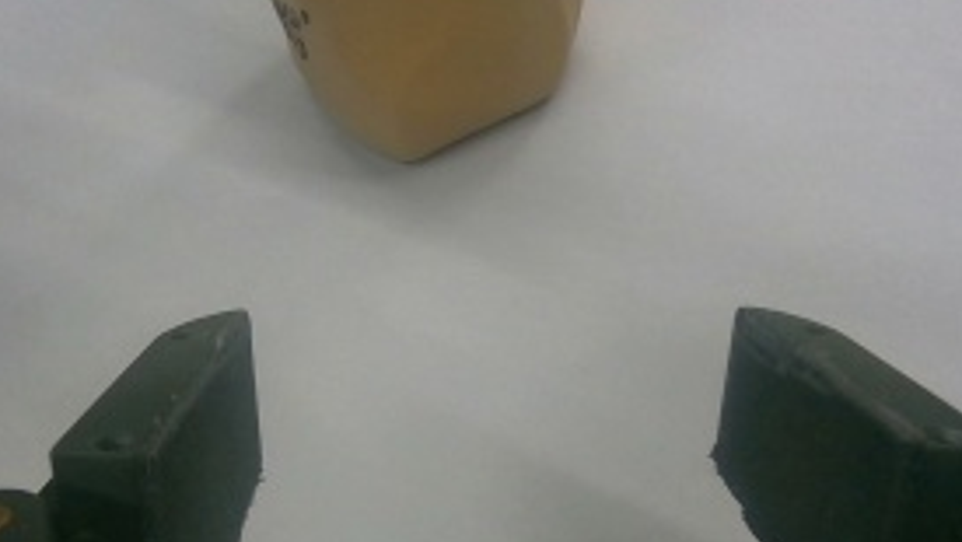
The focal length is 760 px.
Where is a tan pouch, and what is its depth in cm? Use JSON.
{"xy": [428, 29], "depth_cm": 15.7}
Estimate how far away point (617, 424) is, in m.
0.144
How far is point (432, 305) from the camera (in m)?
0.166
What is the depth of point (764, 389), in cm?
8.8
